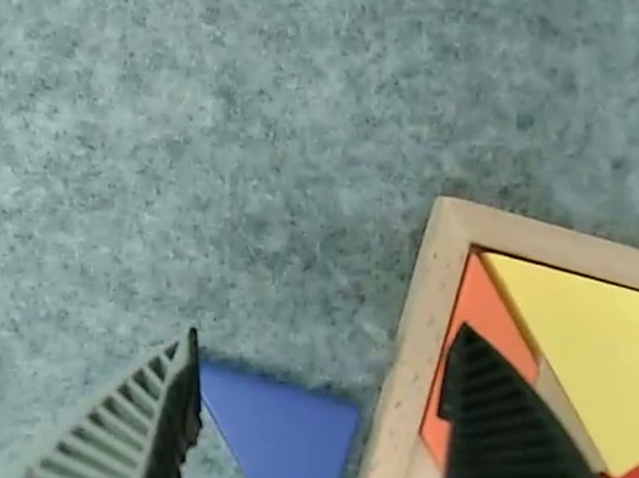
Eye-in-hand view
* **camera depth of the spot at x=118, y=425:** 0.09 m.
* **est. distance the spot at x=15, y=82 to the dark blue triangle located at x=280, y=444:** 0.11 m.
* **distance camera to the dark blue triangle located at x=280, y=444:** 0.16 m.
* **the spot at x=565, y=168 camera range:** 0.17 m.
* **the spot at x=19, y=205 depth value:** 0.16 m.
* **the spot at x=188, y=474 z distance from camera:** 0.16 m.
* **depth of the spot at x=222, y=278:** 0.16 m.
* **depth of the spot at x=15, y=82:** 0.16 m.
